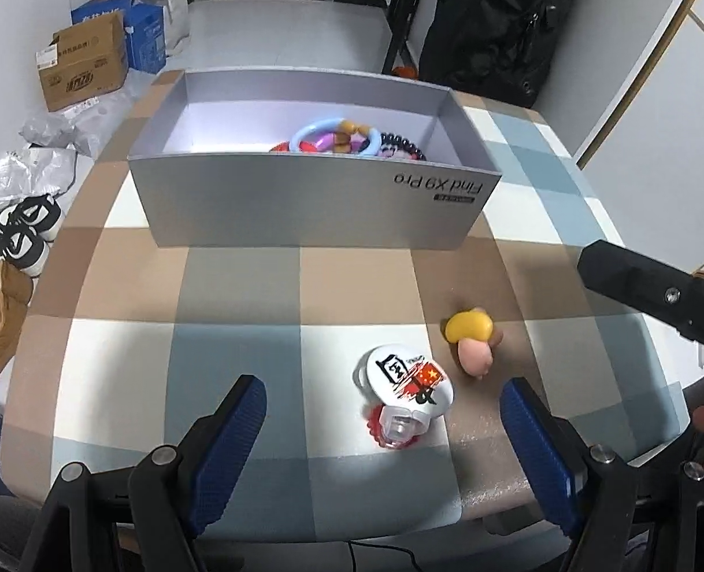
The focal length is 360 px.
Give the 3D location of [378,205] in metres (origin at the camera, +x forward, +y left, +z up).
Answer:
(0.174, -0.013, 0.040)

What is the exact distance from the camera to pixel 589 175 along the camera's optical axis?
1.484 ft

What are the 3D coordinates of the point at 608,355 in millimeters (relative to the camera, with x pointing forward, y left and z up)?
(185, -166, -45)

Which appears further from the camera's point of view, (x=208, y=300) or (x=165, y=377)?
(x=208, y=300)

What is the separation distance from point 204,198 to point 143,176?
1.29 inches

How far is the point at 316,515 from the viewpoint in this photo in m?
0.123

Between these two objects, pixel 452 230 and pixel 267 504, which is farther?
pixel 452 230

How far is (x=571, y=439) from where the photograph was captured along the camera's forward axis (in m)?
0.070

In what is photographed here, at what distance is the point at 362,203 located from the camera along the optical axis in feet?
0.562

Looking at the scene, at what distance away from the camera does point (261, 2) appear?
5.499 feet

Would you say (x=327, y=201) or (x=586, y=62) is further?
(x=586, y=62)

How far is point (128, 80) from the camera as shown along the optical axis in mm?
800

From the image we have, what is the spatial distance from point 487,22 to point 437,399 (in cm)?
52.5

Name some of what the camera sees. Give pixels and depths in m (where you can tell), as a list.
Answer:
- round white badge (408, 380): 0.147 m
- checked table (243, 302): 0.171 m
- light blue ring (318, 136)
- grey box (312, 204): 0.169 m

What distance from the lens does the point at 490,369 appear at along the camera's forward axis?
17.0cm

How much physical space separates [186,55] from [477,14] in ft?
4.204

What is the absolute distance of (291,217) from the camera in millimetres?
175

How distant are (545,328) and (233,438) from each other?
0.181m
